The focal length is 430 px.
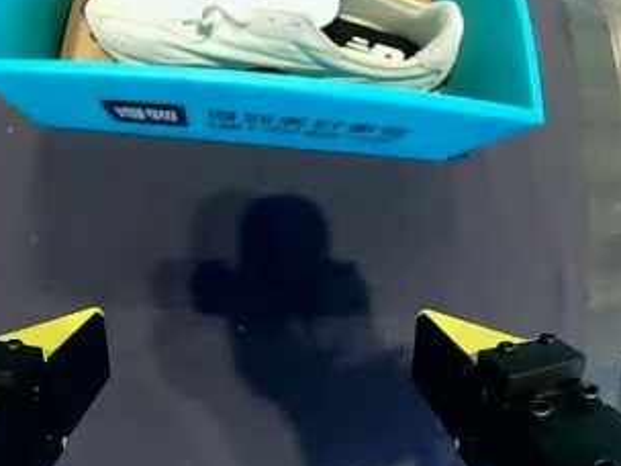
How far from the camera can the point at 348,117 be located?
10.25 inches

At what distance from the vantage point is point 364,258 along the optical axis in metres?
0.370

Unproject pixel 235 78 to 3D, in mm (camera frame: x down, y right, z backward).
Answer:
(-79, -38, -208)

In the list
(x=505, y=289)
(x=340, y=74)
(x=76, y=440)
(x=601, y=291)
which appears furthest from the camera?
(x=601, y=291)

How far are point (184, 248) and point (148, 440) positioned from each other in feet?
0.587

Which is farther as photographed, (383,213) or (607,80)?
(607,80)

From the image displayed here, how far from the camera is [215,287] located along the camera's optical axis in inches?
13.51

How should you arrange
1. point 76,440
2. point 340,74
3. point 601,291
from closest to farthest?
point 340,74 < point 76,440 < point 601,291

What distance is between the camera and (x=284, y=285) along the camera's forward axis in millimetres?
355

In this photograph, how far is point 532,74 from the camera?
25.4cm

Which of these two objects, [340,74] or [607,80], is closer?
[340,74]

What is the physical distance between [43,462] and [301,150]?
0.318 metres

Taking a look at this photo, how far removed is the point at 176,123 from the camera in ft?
0.951

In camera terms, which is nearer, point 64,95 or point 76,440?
point 64,95

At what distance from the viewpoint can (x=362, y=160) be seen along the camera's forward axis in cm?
36.9

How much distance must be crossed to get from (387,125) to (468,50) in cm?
13.4

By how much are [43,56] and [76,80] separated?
0.419ft

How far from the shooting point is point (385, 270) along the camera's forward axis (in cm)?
37.4

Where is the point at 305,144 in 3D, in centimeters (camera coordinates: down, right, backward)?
(-7.0, -0.4, -33.6)

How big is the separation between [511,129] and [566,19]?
320 millimetres

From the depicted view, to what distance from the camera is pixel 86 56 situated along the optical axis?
31.4 centimetres

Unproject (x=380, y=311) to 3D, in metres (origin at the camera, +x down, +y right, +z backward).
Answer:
(0.070, 0.062, -0.373)

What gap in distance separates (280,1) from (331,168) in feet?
0.517
